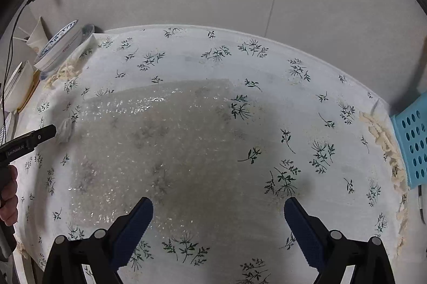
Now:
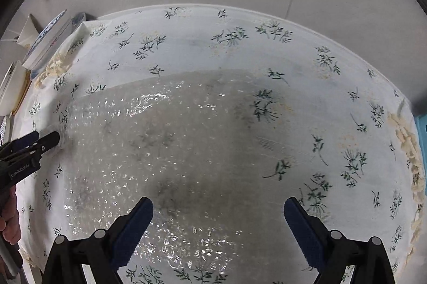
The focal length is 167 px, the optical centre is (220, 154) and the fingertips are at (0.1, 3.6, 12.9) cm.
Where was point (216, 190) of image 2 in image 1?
[200, 171]
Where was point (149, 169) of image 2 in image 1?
[147, 154]
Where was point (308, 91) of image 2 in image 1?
[278, 95]
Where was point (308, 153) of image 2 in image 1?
[277, 143]
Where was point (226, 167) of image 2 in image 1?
[208, 152]
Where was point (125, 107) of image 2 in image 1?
[130, 106]
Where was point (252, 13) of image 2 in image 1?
[236, 33]
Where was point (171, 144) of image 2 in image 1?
[166, 135]
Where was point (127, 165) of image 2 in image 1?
[129, 151]
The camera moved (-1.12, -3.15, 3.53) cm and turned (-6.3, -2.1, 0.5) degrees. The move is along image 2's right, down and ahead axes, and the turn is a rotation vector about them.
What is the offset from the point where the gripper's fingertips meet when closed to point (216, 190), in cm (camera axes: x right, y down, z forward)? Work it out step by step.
In image 1: (200, 171)
Lens distortion: small
Without the rotation = (200, 171) rotated by (6.3, 2.1, -0.5) degrees = (206, 153)
Parallax in y = 153 - 190 = -37 px
Pixels from centre = 153 - 154 = -1 px
Depth = (focal length * move down - pixels from centre * move ahead) / parallax = (167 * (-3.15) - (-1) * 3.53) / (-37) = (-526.05 - (-3.53)) / (-37) = -522.52 / (-37) = 14.1 cm
Right of the camera = (x - centre x) * depth / focal length = (216 - 220) * 14.1 / 167 = -0.3 cm
Down from the camera = (y - centre y) * depth / focal length = (190 - 154) * 14.1 / 167 = 3.0 cm
Offset = (right, down, depth) - fingertips = (-0.3, 3.0, 14.1) - (0.1, 3.6, 12.9) = (-0.4, -0.6, 1.2) cm
Would the fingertips close on that exact spot? maybe
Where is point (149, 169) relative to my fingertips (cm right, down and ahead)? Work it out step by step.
In image 1: (147, 154)
Lens distortion: small
Without the rotation = (147, 154) rotated by (6.3, 2.1, -0.5) degrees = (154, 136)
Parallax in y = 136 - 169 = -33 px
Pixels from centre = 136 - 154 = -18 px
Depth = (focal length * move down - pixels from centre * move ahead) / parallax = (167 * (-3.15) - (-18) * 3.53) / (-33) = (-526.05 - (-63.54)) / (-33) = -462.51 / (-33) = 14.0 cm
Right of the camera ~ -6.3 cm
Down from the camera ~ 1.3 cm
Offset = (right, down, depth) - fingertips = (-6.3, 1.3, 14.0) - (0.1, 3.6, 12.9) = (-6.4, -2.3, 1.1) cm
Would the fingertips close on that exact spot? no
